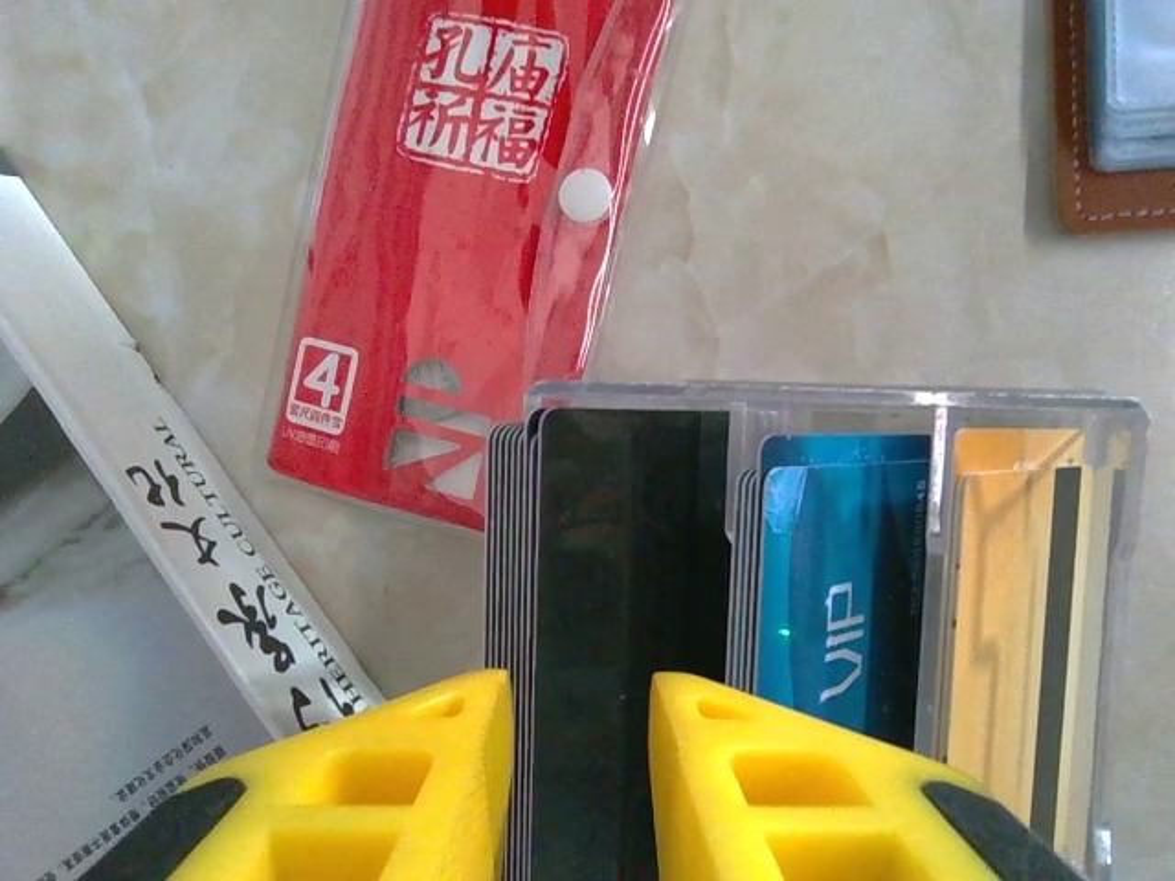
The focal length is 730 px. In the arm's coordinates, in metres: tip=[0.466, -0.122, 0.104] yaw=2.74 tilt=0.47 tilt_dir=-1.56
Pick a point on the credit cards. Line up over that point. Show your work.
Credit cards: at (836, 588)
Going straight down, the gripper lands at: (607, 659)
Error right in the image ≈ 0.037 m
Error up in the image ≈ 0.009 m
Image right, in the arm's axes = (cos(yaw), sin(yaw)) = (cos(2.74), sin(2.74)) = (-0.920, 0.391)
Image up, in the arm's axes = (-sin(yaw), cos(yaw)) = (-0.391, -0.920)
Move = error right × image right + error up × image up = 0.037 × (-0.920, 0.391) + 0.009 × (-0.391, -0.920) = (-0.038, 0.006) m
Goal = tip + move = (0.466, -0.122) + (-0.038, 0.006) = (0.428, -0.116) m
Length of the move = √((-0.038)² + 0.006²) = 0.038 m
Lined up before the move (within 0.02 m)? 0.038 ≥ 0.02, so no
